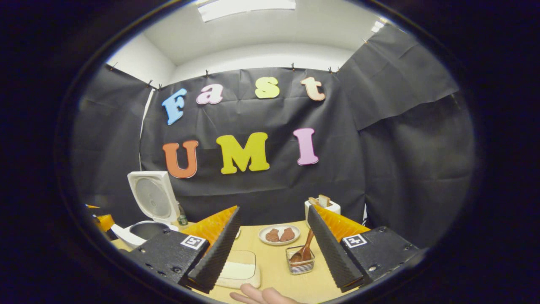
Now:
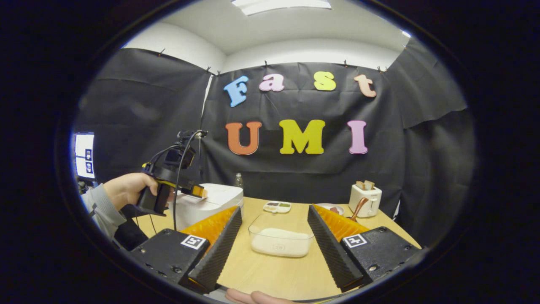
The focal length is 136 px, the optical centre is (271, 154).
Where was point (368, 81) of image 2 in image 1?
[316, 84]
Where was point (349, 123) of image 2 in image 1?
[295, 132]
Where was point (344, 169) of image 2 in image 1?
[295, 183]
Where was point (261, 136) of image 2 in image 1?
[199, 156]
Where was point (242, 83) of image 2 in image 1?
[180, 97]
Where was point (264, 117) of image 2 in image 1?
[201, 134]
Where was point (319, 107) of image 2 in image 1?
[260, 118]
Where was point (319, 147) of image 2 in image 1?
[263, 162]
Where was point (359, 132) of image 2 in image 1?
[306, 141]
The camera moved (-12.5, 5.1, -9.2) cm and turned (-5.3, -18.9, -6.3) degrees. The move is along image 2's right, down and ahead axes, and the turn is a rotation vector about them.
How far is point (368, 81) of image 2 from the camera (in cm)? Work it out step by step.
Same point in image 1: (316, 84)
Lens distortion: too large to triangulate
Depth ≈ 85.7 cm
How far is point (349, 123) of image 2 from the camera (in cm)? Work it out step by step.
Same point in image 1: (295, 132)
Lens distortion: too large to triangulate
Depth ≈ 95.1 cm
